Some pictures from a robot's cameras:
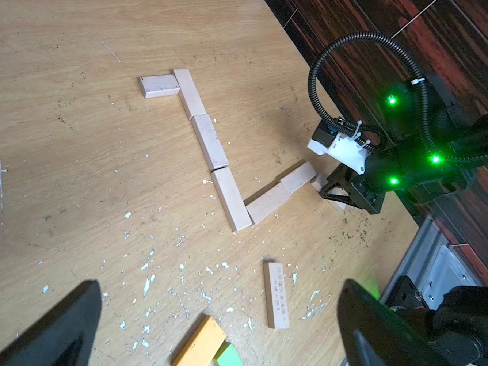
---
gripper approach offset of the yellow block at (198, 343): 91 mm
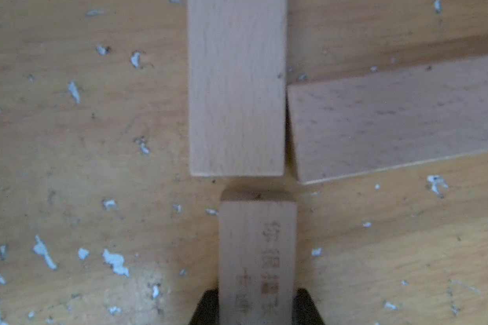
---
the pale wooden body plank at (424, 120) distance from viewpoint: 82 mm
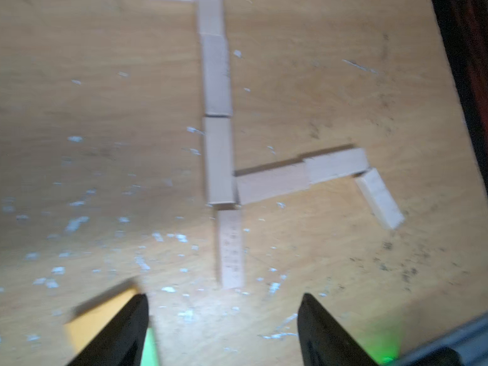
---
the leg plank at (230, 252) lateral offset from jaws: right 13 mm
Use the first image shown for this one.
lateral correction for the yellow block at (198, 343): left 17 mm
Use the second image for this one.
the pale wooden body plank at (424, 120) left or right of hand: right
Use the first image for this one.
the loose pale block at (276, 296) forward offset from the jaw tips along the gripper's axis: 154 mm
